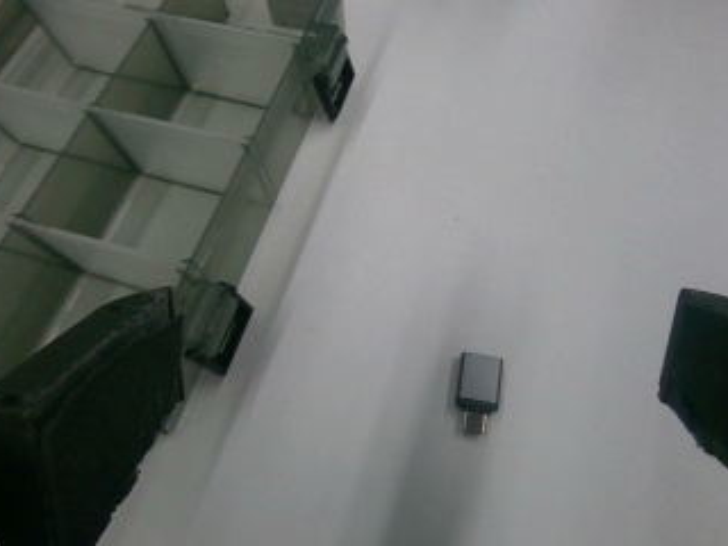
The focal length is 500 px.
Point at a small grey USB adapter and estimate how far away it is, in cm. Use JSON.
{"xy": [478, 371], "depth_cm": 17.2}
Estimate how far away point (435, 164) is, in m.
0.21
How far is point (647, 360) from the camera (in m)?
0.18
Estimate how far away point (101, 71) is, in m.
0.24
